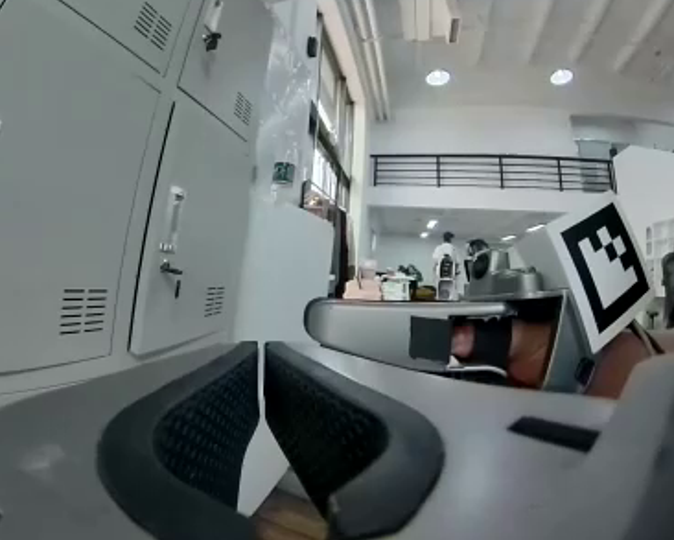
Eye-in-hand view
Q: How far does the railed gallery located at (488, 174) lie from the point of view of this shot? I need it in feet.
A: 19 feet.
Q: Looking at this photo, what's the depth of the point at (429, 54)? I need it in feet.
A: 15 feet.
Q: Camera-to-point at (487, 26) range? I need it in feet.
A: 13 feet.
Q: Which one is less deep in the scene, the point at (70, 330) or the point at (70, 61)?
A: The point at (70, 61).
